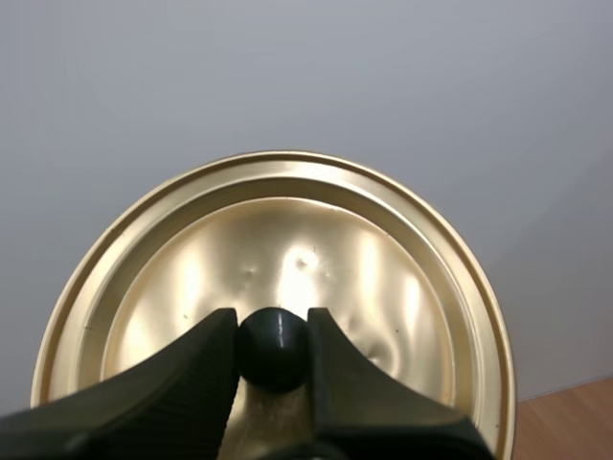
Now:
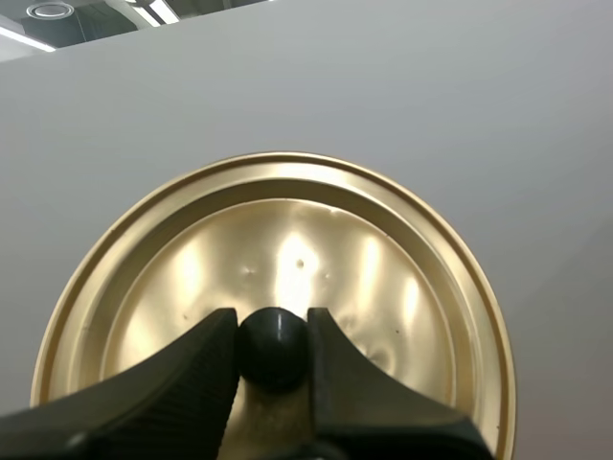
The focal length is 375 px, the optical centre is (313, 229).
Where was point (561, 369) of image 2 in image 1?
[553, 299]
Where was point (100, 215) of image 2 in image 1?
[41, 146]
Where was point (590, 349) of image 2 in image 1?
[582, 278]
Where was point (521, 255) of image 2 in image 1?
[526, 184]
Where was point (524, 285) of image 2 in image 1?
[526, 215]
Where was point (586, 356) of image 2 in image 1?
[578, 286]
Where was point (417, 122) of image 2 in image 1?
[423, 25]
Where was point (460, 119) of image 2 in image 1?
[473, 22]
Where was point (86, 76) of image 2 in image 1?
out of view
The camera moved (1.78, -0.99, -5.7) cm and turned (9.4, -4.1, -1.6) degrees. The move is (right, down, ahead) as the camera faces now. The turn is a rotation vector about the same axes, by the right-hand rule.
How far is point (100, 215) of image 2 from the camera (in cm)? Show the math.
In image 1: (41, 146)
Lens distortion: small
Without the rotation = (41, 146) rotated by (-9.4, 4.1, 1.6) degrees = (87, 205)
Shift in x = 87 - 100 = -13 px
Pixels from centre = 87 - 313 = -226 px
Depth = (focal length * move right - pixels from centre * move ahead) / shift = (375 * 1.78 - (-226) * (-5.7)) / (-13) = (667.5 - 1288.2) / (-13) = -620.7 / (-13) = 47.7 cm
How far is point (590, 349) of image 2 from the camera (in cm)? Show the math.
In image 1: (582, 278)
Lens distortion: small
Without the rotation = (582, 278) rotated by (-9.4, 4.1, 1.6) degrees = (634, 356)
Shift in x = 634 - 590 = 44 px
Pixels from centre = 634 - 313 = 321 px
Depth = (focal length * move right - pixels from centre * move ahead) / shift = (375 * 1.78 - 321 * (-5.7)) / 44 = (667.5 - (-1829.7)) / 44 = 2497.2 / 44 = 56.8 cm
